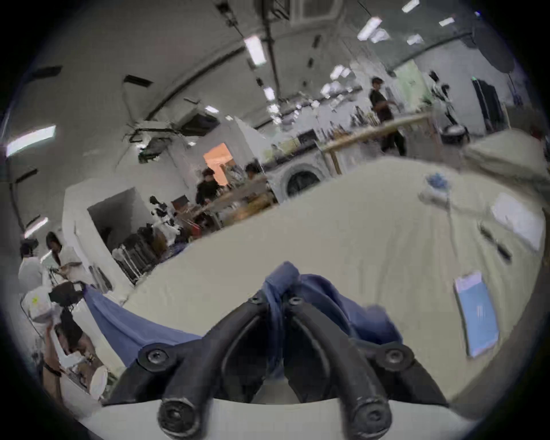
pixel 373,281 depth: 33 cm
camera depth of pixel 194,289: 67 cm
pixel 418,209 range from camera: 44 cm
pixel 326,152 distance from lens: 143 cm
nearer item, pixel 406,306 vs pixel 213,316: pixel 406,306
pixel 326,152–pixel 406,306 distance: 148 cm
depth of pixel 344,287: 36 cm
